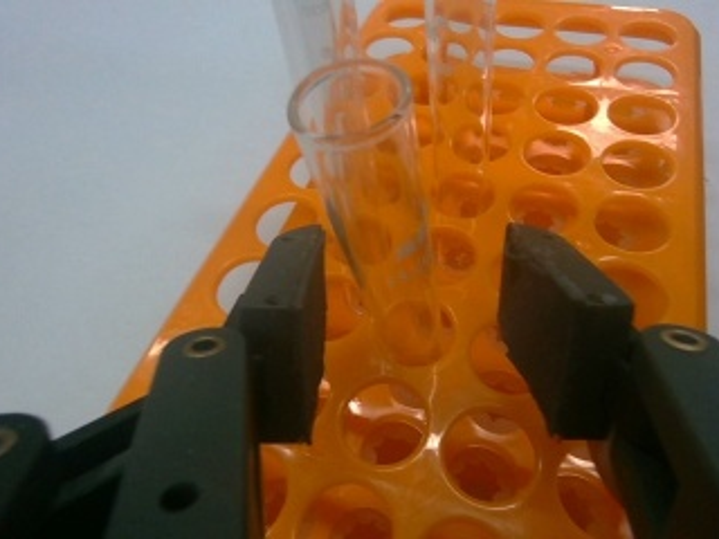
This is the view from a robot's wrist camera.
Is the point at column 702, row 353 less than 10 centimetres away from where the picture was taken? Yep
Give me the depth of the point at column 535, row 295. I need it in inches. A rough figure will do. About 3 inches
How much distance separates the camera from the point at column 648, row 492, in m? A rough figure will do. About 0.06 metres
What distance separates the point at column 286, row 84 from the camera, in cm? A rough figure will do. About 26 centimetres
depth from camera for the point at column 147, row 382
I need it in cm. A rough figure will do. About 10 centimetres
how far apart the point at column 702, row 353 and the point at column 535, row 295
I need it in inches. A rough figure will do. About 1 inch
